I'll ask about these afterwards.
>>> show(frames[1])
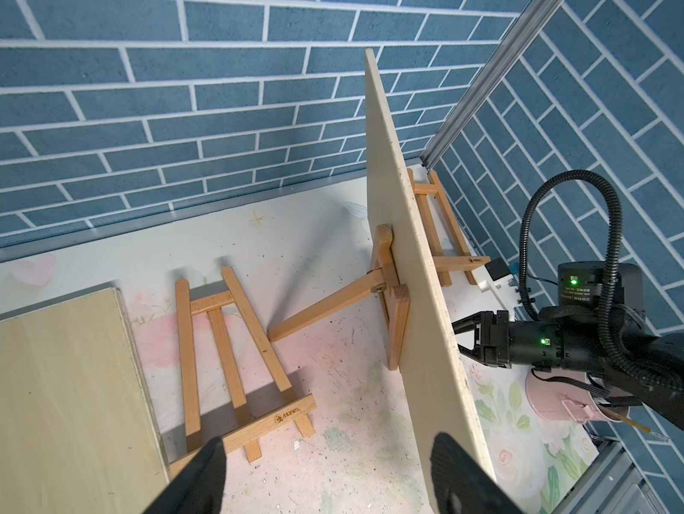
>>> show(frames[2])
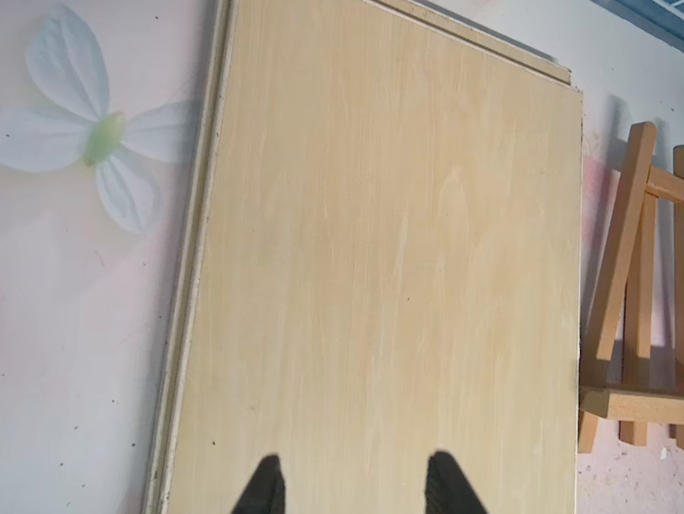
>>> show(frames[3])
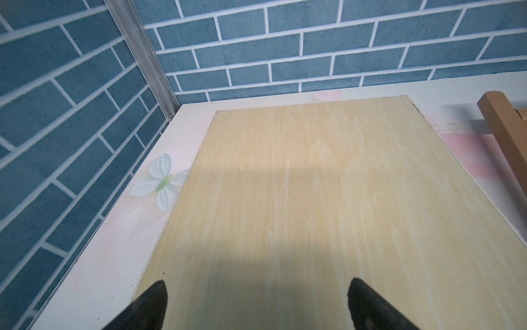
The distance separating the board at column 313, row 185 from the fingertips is five inches.
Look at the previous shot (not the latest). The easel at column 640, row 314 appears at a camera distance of seventeen inches.
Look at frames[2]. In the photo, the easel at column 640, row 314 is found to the right of the gripper.
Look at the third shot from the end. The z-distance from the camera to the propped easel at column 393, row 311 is thirteen inches.
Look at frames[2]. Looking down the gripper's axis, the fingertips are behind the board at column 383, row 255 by eight inches.
